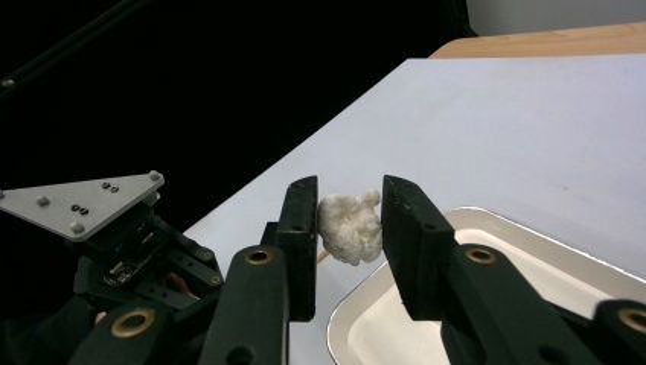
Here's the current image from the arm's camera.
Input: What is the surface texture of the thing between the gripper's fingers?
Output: Bumpy and fluffy
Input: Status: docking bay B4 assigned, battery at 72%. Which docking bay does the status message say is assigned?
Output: The assigned docking bay is B4.
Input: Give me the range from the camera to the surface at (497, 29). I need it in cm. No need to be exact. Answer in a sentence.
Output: Along the camera's viewing axis, the surface at (497, 29) is 113 cm out.
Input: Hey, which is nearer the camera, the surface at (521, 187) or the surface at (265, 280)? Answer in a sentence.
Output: The nearer to the camera, of the surface at (521, 187) and the surface at (265, 280), is the surface at (265, 280).
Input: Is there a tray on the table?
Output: Yes, there is a shallow tray on the table.
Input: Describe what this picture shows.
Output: Black gripper fingers are around a small white fluffy clump above a pale table with a cream tray, and another piece of robotic equipment is at the left.
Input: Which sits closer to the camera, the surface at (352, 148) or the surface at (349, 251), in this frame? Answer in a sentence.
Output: Checking the surface at (352, 148) against the surface at (349, 251), the one with less depth is the surface at (349, 251).
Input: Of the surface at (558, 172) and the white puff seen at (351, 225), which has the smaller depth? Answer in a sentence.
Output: Comparing how far the surface at (558, 172) and the white puff seen at (351, 225) are from the camera, the nearer is the white puff seen at (351, 225).
